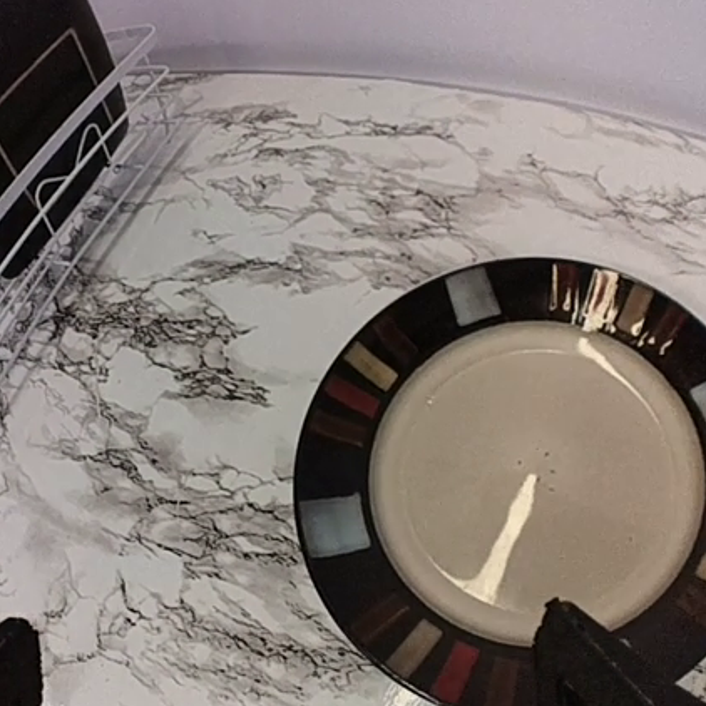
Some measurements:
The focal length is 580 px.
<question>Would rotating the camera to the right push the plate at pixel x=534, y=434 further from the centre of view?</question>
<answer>No.</answer>
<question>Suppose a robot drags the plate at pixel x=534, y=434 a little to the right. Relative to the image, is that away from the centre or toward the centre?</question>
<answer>Away from the centre.</answer>
